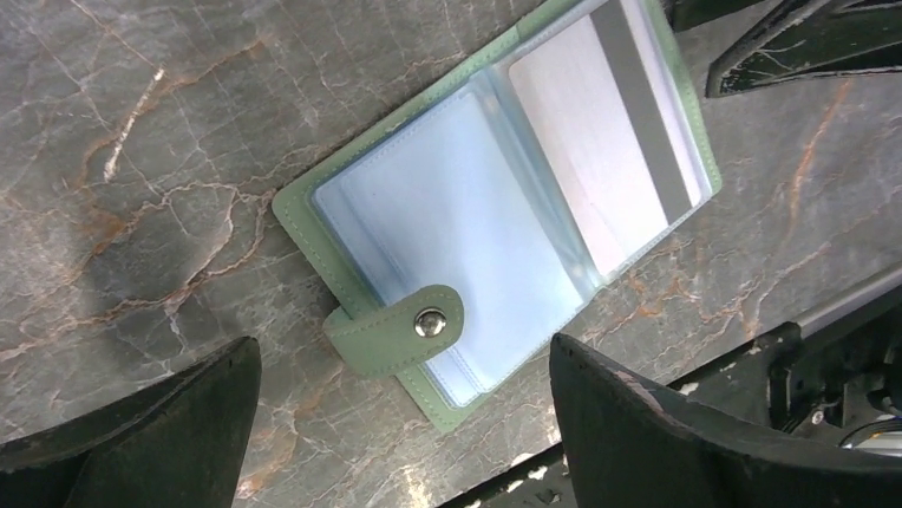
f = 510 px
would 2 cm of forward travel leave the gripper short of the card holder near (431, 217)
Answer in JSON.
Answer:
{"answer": true}
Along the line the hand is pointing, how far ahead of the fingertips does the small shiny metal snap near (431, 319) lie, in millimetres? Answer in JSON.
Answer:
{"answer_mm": 7}
